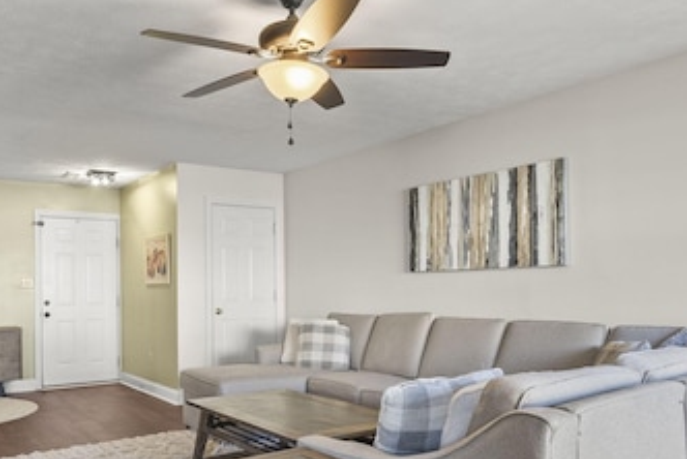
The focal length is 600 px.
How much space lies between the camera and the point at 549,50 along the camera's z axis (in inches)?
132

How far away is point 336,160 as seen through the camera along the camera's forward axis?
580cm

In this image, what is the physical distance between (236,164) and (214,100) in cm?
199

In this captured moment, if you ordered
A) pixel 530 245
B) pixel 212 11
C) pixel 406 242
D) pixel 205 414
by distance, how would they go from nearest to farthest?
pixel 212 11, pixel 205 414, pixel 530 245, pixel 406 242

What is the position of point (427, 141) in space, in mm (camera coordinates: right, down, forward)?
(633, -670, 4908)

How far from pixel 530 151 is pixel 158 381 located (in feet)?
13.6

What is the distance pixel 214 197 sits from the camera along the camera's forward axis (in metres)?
5.87

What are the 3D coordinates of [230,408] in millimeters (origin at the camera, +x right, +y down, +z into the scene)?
(-616, 972, 3138)

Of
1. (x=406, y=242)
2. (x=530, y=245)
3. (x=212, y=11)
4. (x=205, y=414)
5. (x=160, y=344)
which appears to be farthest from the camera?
(x=160, y=344)

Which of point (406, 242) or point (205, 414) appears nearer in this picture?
point (205, 414)

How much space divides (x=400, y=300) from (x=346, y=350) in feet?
2.01

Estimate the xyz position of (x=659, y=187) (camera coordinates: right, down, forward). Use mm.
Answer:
(1722, -215, 3557)

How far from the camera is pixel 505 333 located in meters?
4.02

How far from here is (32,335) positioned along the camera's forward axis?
6.31 meters

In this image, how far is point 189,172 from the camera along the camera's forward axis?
5734 mm

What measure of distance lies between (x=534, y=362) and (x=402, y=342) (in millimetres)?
1126

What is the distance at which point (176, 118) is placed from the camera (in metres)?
4.26

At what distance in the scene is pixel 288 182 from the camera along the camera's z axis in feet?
20.9

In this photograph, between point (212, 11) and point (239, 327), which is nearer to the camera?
point (212, 11)

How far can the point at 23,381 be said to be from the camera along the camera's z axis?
6.17 metres

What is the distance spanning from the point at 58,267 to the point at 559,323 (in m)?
5.37

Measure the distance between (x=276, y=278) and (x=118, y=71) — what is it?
130 inches

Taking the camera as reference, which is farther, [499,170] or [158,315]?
[158,315]
